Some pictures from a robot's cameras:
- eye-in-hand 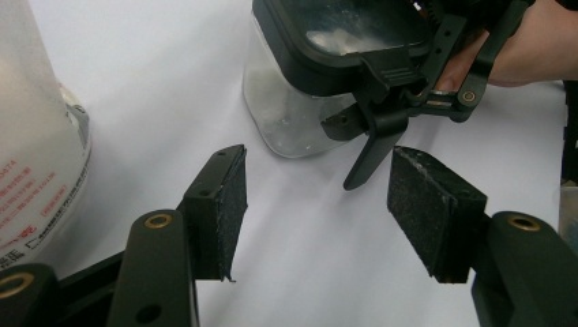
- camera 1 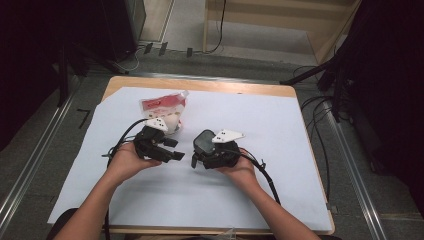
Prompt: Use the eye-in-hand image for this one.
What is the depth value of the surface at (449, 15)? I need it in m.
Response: 0.146

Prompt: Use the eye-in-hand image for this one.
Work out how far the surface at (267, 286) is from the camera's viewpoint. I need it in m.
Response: 0.159

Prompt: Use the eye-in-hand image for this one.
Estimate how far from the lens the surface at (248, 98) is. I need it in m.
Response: 0.194

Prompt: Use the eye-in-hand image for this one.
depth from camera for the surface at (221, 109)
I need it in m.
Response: 0.199

